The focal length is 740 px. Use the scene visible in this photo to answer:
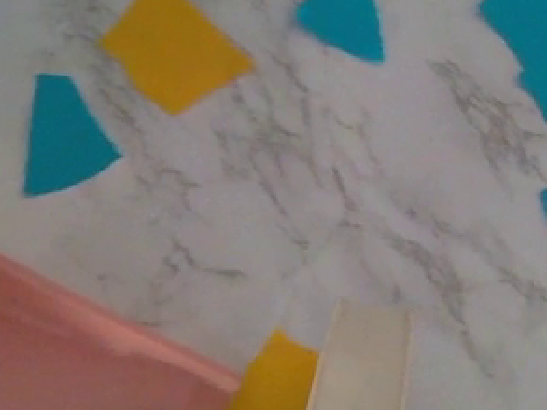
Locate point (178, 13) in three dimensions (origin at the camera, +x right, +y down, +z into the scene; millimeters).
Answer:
(-41, -83, 317)

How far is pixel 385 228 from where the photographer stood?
29.4cm

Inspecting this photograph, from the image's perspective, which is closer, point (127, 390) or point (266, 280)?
point (127, 390)

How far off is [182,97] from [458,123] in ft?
0.396

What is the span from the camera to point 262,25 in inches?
12.72

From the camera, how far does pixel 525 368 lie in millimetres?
280

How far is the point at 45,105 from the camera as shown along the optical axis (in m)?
0.289

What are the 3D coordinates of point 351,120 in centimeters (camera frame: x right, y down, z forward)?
(3.4, -3.6, 31.2)

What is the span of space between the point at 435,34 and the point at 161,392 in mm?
203

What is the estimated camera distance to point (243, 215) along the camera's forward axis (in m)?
0.285

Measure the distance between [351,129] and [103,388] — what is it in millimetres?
143

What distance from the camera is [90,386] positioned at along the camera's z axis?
248 mm

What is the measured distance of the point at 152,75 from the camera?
0.303 m

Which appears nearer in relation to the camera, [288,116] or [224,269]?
[224,269]

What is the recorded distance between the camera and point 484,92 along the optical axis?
0.330m

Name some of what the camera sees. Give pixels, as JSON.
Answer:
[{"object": "orange scrap", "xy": [273, 384]}]

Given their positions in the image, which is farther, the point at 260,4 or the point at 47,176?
the point at 260,4

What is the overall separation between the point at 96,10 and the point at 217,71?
0.058m
